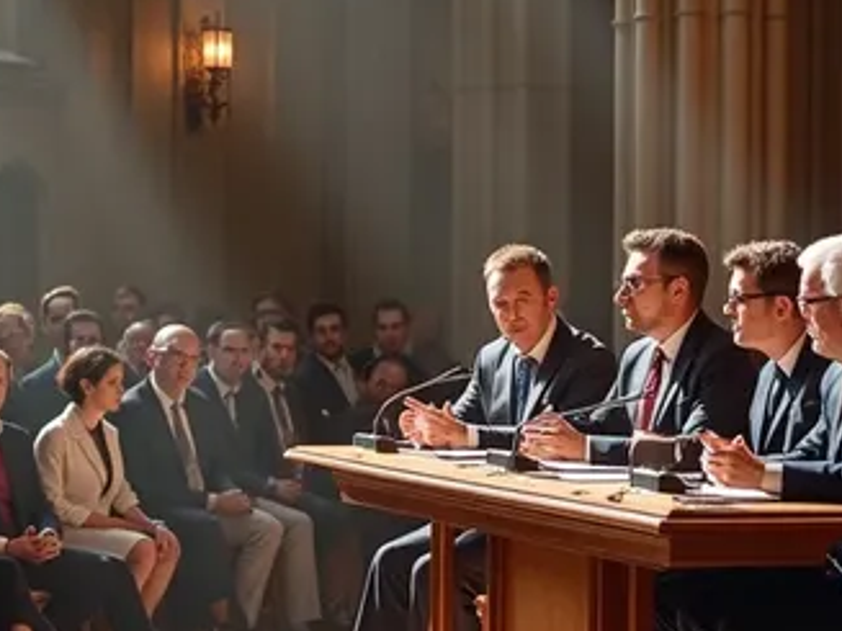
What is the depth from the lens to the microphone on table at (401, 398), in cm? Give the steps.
Edges: (364, 442), (458, 365)
Actual size across the view ≈ 36.7 cm
Size in pixels = √((458 − 364)² + (442 − 365)²) = 122 px
Focal length ≈ 2210 px
Depth = focal length × actual size ÷ size in pixels = 2210 × 36.7 ÷ 122 = 664.8 cm
